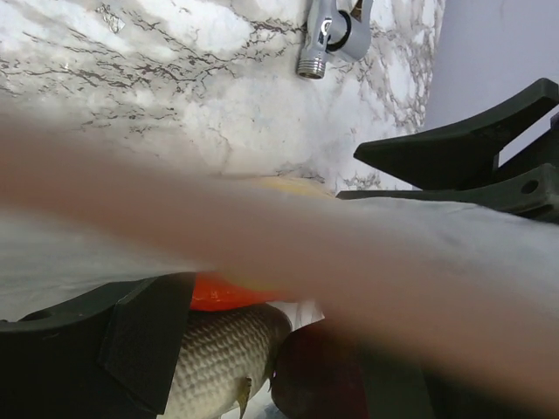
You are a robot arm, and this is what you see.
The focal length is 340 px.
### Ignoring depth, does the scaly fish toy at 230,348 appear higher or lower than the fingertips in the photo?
lower

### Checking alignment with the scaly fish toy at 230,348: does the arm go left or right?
left

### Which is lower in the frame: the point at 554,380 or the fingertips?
the point at 554,380

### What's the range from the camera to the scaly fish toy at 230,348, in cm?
17.2 cm

